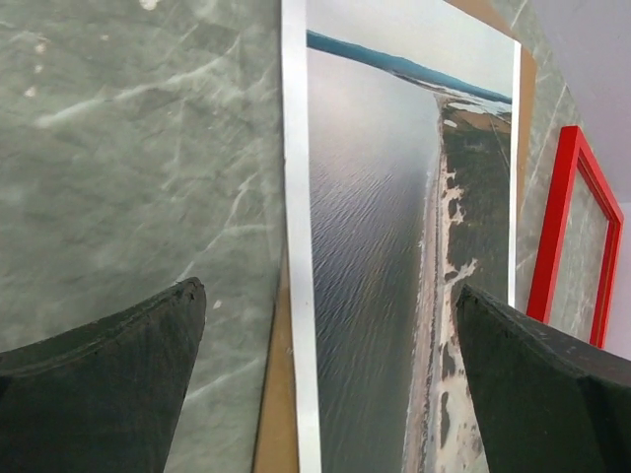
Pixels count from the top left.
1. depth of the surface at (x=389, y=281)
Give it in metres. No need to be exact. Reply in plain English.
About 0.29m.
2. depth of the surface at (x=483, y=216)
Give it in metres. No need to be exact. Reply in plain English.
About 0.38m.
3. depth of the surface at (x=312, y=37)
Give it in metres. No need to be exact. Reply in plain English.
About 0.23m.
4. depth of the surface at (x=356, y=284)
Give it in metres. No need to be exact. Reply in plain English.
About 0.27m.
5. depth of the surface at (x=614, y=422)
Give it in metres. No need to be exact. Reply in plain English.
About 0.06m.
